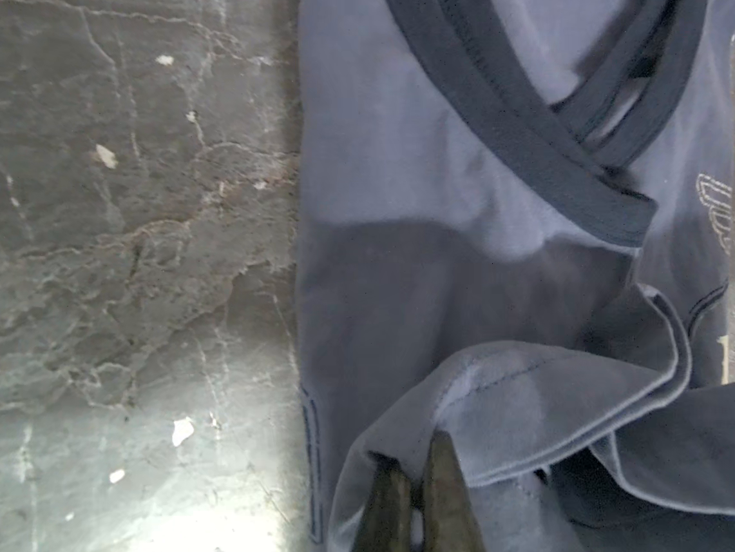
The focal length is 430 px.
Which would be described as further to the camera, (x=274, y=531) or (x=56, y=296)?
(x=274, y=531)

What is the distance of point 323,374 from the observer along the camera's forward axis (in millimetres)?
133

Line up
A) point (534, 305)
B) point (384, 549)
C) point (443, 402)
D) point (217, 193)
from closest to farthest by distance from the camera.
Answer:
1. point (384, 549)
2. point (443, 402)
3. point (217, 193)
4. point (534, 305)

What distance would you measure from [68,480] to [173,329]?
4.0 cm

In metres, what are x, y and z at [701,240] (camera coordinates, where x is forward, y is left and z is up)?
(0.183, -0.155, 0.015)

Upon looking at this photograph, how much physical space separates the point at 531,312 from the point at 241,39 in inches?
4.66

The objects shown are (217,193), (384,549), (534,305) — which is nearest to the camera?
(384,549)

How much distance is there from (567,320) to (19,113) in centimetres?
16.3

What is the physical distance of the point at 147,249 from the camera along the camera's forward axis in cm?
12.0

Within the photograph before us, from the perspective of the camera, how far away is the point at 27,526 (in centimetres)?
12.0

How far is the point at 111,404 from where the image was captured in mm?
122

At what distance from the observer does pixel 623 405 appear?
0.10 metres

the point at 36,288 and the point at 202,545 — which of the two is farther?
the point at 202,545

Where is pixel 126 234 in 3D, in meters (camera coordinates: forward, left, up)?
(0.117, 0.060, 0.011)

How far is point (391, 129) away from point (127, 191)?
0.234 ft

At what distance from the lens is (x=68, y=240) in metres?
0.11

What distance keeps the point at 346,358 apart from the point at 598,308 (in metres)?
0.09

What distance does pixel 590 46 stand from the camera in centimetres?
14.5

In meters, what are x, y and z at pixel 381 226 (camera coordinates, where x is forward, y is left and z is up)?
(0.131, -0.005, 0.015)

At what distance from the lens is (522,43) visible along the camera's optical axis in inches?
5.24

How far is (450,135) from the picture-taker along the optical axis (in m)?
0.13

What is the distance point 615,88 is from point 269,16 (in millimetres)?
125

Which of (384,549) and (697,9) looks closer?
(384,549)
